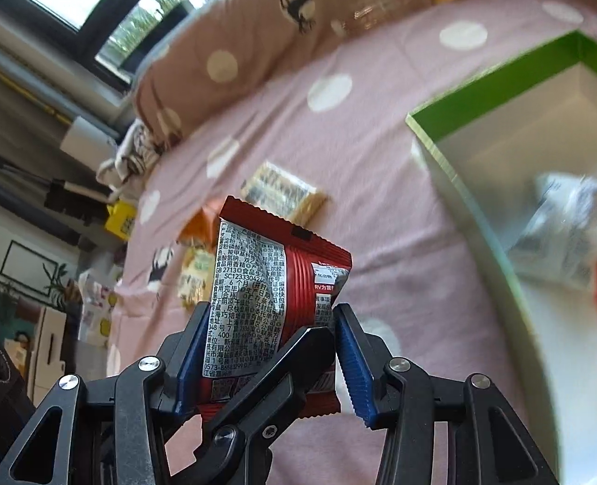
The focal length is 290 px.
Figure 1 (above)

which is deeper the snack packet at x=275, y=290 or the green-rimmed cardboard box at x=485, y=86 the green-rimmed cardboard box
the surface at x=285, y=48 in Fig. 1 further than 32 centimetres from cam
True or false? true
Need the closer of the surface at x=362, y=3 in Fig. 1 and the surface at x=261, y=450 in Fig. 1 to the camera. the surface at x=261, y=450 in Fig. 1
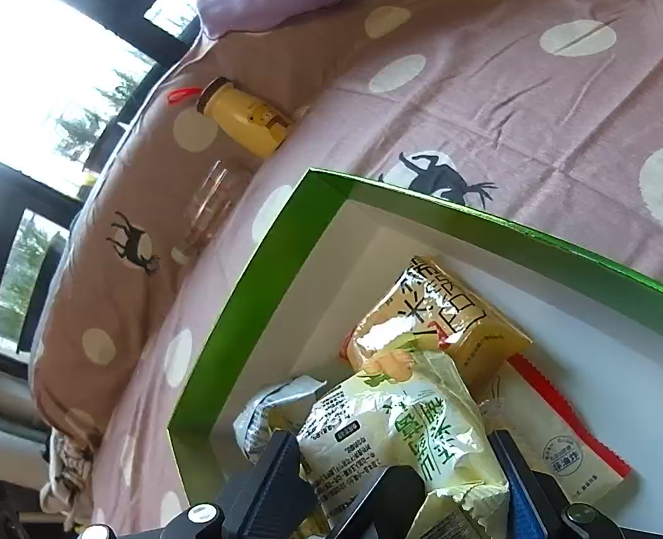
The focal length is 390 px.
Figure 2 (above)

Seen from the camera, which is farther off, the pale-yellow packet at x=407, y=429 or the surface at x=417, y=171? the surface at x=417, y=171
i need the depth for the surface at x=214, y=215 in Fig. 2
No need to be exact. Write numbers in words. fifty-three centimetres
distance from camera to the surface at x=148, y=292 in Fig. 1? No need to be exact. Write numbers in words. thirty-eight centimetres
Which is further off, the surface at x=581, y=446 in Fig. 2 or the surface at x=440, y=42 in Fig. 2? the surface at x=440, y=42 in Fig. 2
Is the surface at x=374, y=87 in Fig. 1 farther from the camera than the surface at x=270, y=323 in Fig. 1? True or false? true
